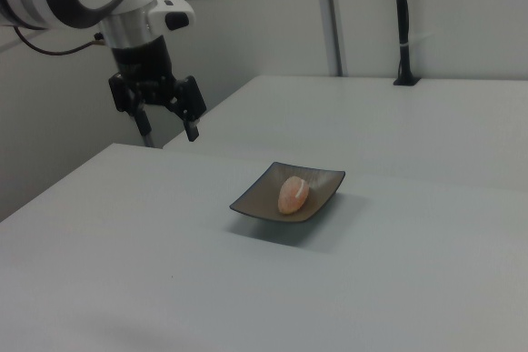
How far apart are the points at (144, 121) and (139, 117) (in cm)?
1.3
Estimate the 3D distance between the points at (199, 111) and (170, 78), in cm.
6.3
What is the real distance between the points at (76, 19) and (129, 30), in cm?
9.8
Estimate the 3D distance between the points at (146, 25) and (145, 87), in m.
0.11
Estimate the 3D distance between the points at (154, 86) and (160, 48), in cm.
6.2
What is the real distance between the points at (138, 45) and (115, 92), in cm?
12.0
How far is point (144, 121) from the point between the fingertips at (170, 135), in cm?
4.9
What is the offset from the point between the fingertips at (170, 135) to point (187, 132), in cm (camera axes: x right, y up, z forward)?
3.5, 0.0, -3.6
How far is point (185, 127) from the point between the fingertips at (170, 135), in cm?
5.3
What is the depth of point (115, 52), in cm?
78.3
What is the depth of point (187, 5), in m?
0.78
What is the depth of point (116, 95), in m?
0.86
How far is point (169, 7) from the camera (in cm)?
76.0
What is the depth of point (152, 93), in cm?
82.0
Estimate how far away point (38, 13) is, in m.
0.65
